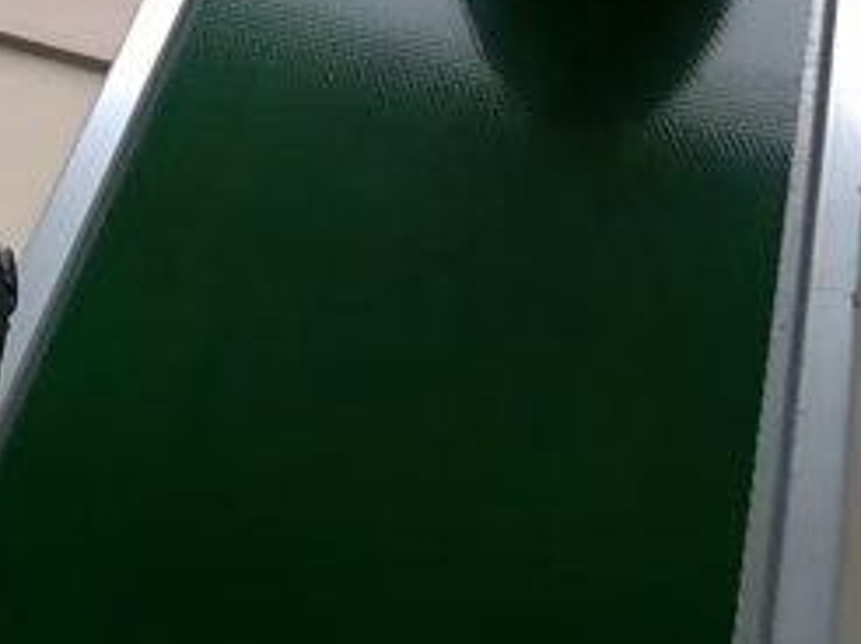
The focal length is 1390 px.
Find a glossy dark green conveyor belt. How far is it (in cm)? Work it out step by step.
Pixel: (288, 488)
Opposite edges: (76, 290), (748, 496)
Apparent size = √((748 - 76)² + (496 - 290)²) = 703 px
Real size ≈ 8.5 cm
Depth = focal length × real size / apparent size = 1390 × 8.5 / 703 = 16.8 cm
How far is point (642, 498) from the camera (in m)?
0.15
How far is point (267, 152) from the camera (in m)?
0.18
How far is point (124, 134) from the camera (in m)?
0.19
